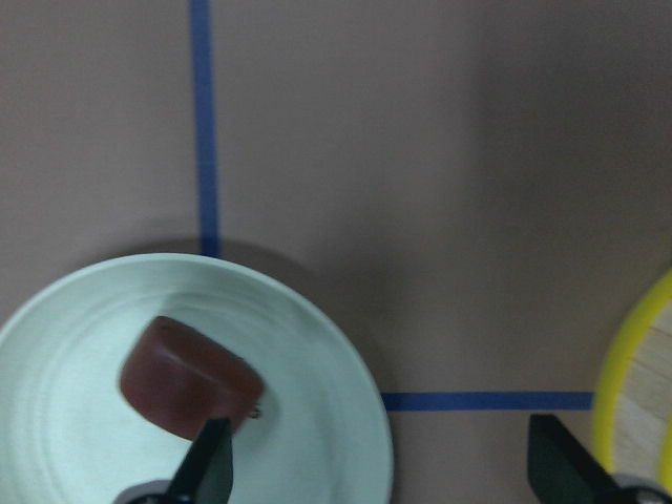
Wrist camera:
Q1. Need depth of point <617, 271> from the camera. Reply in plain English.
A1. The depth is 248 millimeters.

Q2. Distance of point <258, 65> from the lens? Reply in plain English.
A2. Roughly 234 millimeters.

Q3. Give me the depth of point <474, 391>. Reply in plain English.
A3. It's 254 millimeters away.

Q4. Point <99, 218>: less than 100 millimeters from camera?
A4. no

